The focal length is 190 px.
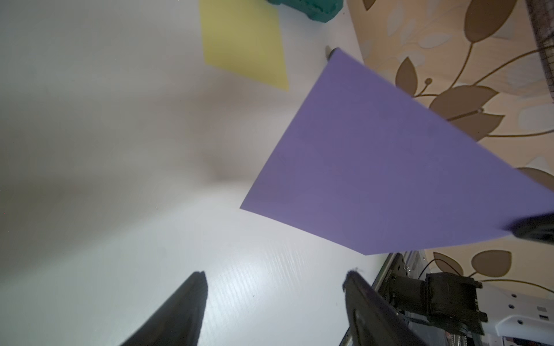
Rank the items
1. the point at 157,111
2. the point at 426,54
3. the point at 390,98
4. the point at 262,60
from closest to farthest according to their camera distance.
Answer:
the point at 390,98, the point at 157,111, the point at 262,60, the point at 426,54

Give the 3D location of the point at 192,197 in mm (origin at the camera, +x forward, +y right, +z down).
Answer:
(200, -86, 24)

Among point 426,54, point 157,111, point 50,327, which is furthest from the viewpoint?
point 426,54

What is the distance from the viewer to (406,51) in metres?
0.575

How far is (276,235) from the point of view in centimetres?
26.0

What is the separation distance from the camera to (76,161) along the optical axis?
15.0 centimetres

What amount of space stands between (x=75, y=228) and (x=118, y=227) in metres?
0.025

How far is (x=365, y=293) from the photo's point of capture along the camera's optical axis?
3.03 inches

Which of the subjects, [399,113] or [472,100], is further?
[472,100]

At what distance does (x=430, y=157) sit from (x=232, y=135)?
19.6 centimetres

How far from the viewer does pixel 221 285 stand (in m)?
0.204

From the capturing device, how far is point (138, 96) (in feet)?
0.600

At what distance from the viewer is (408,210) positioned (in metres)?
0.154

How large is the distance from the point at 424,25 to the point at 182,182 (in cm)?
72.9

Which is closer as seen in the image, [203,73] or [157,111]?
[157,111]

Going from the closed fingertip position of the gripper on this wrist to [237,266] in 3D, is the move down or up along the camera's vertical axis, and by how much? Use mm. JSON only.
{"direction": "down", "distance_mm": 49}

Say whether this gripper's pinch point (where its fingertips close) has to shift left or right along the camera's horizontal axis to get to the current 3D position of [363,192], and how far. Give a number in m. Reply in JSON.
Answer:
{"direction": "right", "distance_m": 0.068}

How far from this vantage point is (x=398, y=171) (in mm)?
130

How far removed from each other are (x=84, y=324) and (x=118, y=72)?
0.193m

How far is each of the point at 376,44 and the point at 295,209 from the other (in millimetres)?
682

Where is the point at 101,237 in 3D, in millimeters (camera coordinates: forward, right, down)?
(153, -138, 48)

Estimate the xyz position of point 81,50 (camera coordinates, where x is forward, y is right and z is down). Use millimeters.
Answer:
(163, -165, -97)

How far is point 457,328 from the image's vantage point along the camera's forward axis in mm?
325

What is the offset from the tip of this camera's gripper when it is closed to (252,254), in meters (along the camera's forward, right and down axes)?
(0.138, -0.029, 0.042)

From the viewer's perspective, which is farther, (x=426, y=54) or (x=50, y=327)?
(x=426, y=54)

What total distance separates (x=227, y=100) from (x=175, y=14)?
10.2 centimetres

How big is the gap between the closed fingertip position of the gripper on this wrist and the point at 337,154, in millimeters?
82
